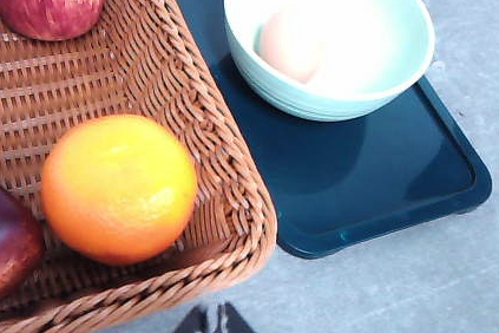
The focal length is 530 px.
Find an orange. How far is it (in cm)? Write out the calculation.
Position in the image: (120, 181)
Endpoints: (41, 189), (196, 189)
Apparent size = 196 - 41 = 155 px
Real size ≈ 7.3 cm
Depth = focal length * real size / apparent size = 530 * 7.3 / 155 = 25.0 cm
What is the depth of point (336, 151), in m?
0.363
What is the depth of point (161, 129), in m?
0.265
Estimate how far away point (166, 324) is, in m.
0.289
